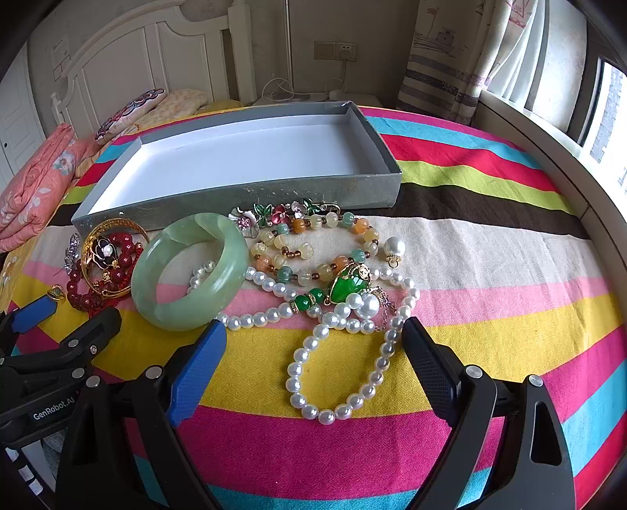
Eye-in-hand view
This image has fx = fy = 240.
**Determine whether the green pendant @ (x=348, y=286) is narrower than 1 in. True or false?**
True

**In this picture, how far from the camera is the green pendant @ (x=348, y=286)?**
About 5 in

